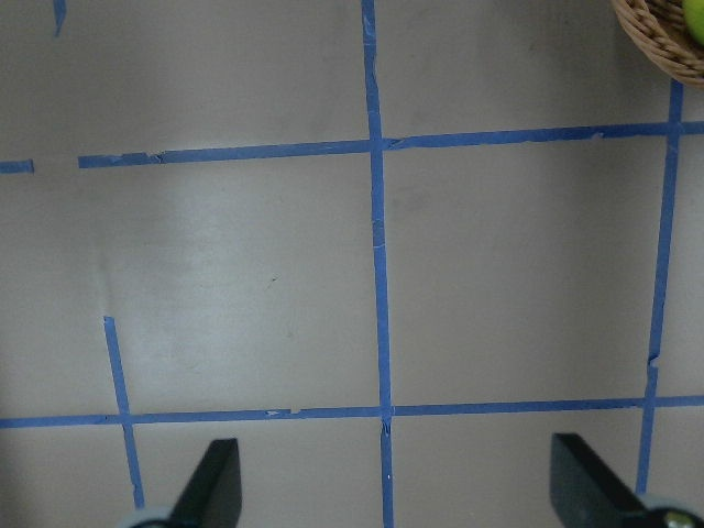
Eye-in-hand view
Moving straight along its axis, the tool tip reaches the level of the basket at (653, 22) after 177 mm.
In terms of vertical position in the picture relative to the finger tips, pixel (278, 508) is further down.
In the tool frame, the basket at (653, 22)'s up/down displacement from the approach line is 196 mm up.
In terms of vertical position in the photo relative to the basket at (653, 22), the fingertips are further down.
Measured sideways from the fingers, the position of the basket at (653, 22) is 177 mm to the right.
